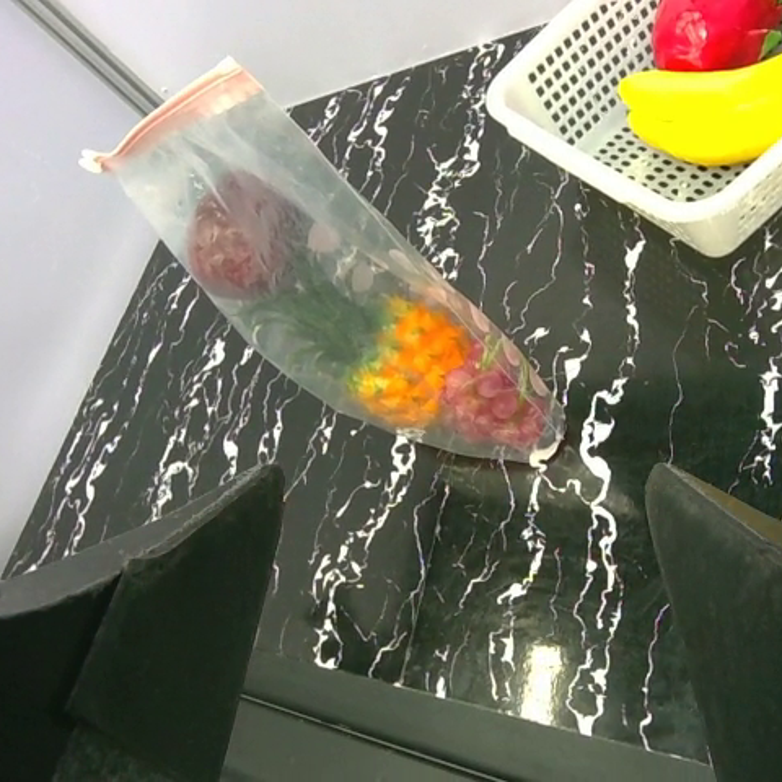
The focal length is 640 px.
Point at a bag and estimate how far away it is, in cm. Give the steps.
Pixel: (458, 395)
Edge pixels: (154, 111), (491, 457)
Size in the image = √((491 − 154)² + (457 − 111)²) = 483 px
True size ≈ 30.7 cm
Depth = focal length × true size ÷ size in the image = 640 × 30.7 ÷ 483 = 40.7 cm
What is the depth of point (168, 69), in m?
0.91
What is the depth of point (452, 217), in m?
0.65
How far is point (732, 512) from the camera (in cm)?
11.0
